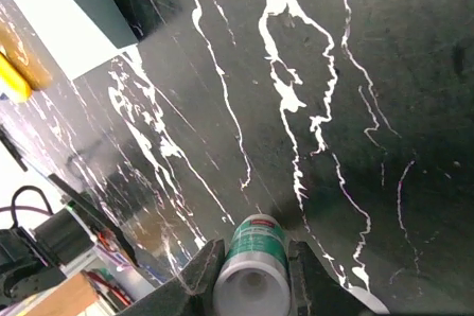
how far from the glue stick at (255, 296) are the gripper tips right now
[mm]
33
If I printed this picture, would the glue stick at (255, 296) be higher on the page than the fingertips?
no
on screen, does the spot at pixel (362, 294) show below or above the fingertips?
below
